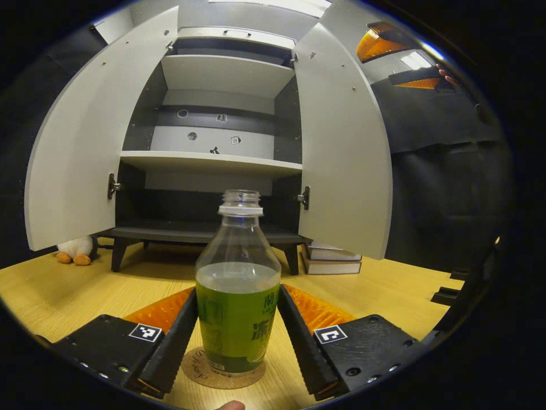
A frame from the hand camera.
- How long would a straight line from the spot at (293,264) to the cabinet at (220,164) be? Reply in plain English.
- The segment joining the spot at (293,264) and the cabinet at (220,164) has a length of 36.1 centimeters.
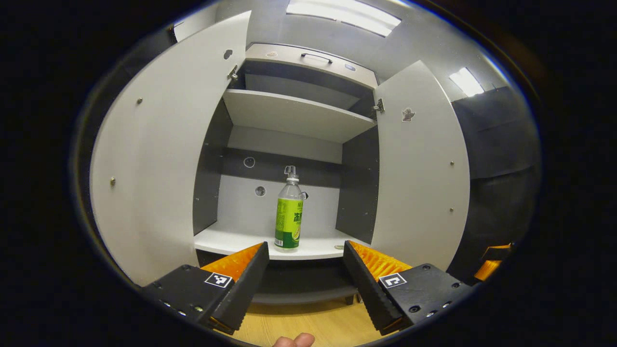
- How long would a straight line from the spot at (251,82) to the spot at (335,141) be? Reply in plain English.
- The segment joining the spot at (251,82) and the spot at (335,141) has a length of 45.4 centimeters.
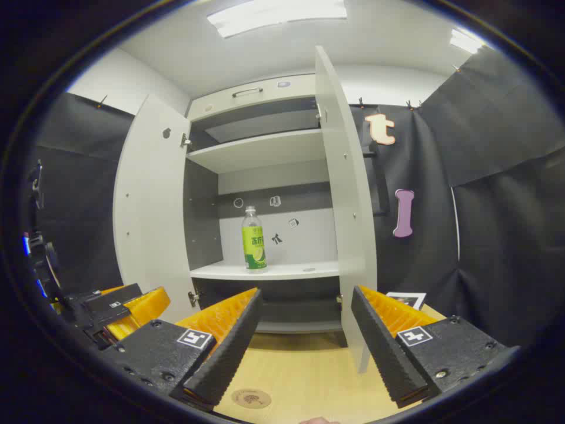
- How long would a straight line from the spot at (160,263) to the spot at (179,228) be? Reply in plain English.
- The segment joining the spot at (160,263) and the spot at (179,228) has a length of 14.6 centimeters.
